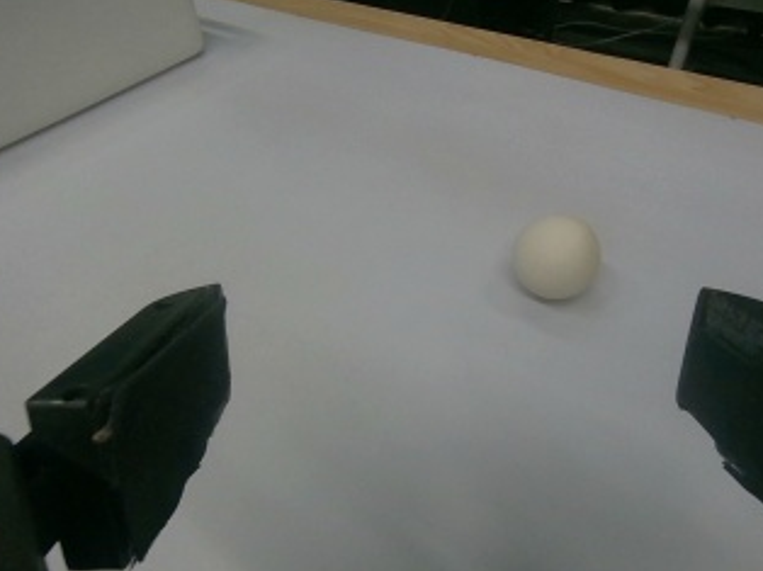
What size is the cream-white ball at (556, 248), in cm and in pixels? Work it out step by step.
True size ≈ 3.8 cm
Edges: (556, 217), (556, 300)
Size in pixels = 300 − 217 = 83 px
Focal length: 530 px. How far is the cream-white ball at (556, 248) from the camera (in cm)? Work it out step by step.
Distance from the camera = focal length × true size ÷ size in pixels = 530 × 3.8 ÷ 83 = 24.3 cm
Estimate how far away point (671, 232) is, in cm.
29.2
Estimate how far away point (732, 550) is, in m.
0.183
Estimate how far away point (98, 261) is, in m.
0.298
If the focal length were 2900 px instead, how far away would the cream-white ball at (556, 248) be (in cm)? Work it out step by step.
Distance from the camera = focal length × true size ÷ size in pixels = 2900 × 3.8 ÷ 83 = 132.8 cm
